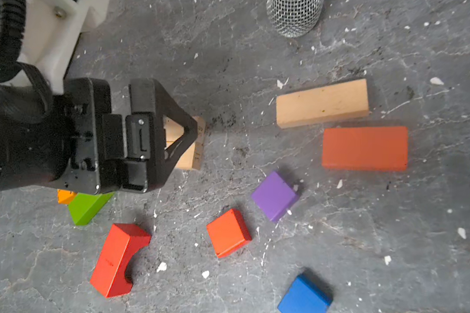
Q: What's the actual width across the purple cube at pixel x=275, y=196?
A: 3.1 cm.
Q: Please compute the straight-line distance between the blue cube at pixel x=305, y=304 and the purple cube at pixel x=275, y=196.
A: 8.0 cm.
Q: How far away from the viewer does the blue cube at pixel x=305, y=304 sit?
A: 21.7 cm.
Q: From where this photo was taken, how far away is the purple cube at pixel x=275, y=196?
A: 24.4 cm.
